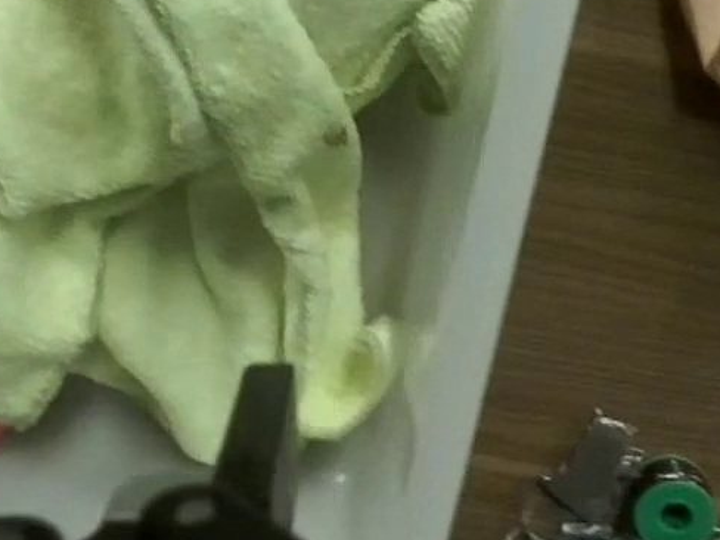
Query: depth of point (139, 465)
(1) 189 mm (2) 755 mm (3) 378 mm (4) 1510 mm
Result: 3
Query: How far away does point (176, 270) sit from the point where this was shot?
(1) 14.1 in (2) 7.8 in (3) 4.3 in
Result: 1
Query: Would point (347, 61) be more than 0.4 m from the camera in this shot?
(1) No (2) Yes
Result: 1
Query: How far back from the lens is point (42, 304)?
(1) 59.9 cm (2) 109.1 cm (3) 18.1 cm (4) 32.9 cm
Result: 4
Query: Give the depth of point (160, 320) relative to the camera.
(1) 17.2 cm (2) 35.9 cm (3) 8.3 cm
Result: 2
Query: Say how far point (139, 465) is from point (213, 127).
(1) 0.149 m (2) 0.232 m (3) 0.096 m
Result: 1
